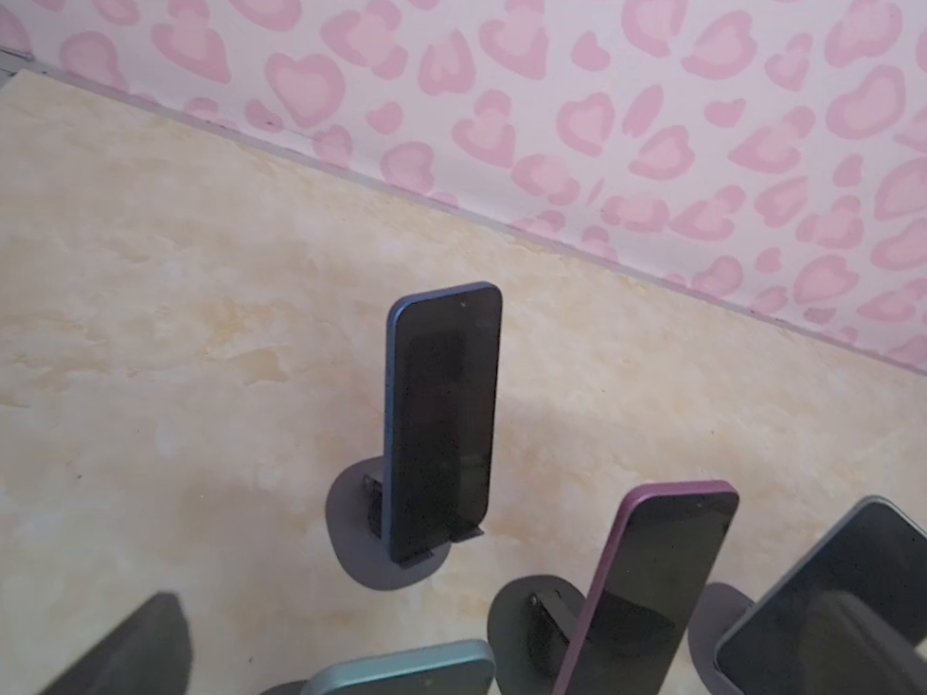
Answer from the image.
By how much, and which way, is the close phone at [673, 519] off to the side of the gripper (centimeters)? Reply in plain English.
Around 9.1 cm right.
Left or right of the claw is the grey round stand at [358, 546]? Reply in plain English.
Should be left.
Along the direction of approach, how far does the grey round stand at [358, 546] lie ahead of the tips (centimeters)? Reply in plain English.
Approx. 22.6 cm.
Approach-axis distance from fingertips to the close phone at [673, 519], please. Report lengths in centimeters. Reply in plain English.
Estimated 16.6 cm.
